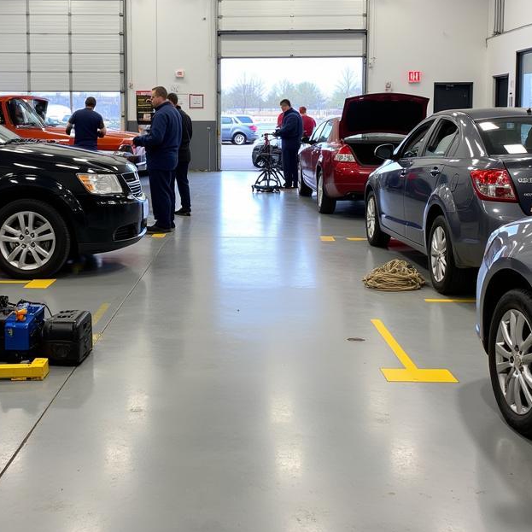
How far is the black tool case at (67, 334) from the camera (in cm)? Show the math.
Edges: (67, 310), (67, 367)
Physical size ~ 31.7 cm
Size in the image = 367 - 310 = 57 px
Focal length ~ 690 px
Distance from the camera = focal length * physical size / size in the image = 690 * 31.7 / 57 = 383.7 cm
